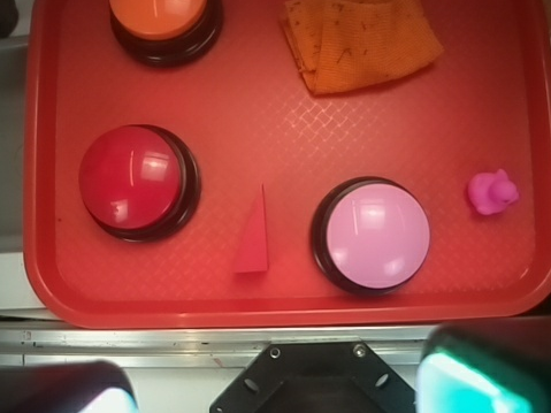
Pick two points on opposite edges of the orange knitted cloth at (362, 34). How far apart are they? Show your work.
Real span ~ 10.3 cm
Edges: (293, 54), (424, 17)
Span in pixels = sqrt((424 - 293)**2 + (54 - 17)**2) = 136 px
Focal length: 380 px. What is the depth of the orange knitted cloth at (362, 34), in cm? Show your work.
Depth = focal length * real span / span in pixels = 380 * 10.3 / 136 = 28.8 cm
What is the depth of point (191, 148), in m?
0.283
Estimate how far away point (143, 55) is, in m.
0.275
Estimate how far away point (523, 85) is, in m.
0.286
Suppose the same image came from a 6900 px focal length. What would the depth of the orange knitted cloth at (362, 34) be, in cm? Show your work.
Depth = focal length * real span / span in pixels = 6900 * 10.3 / 136 = 522.6 cm
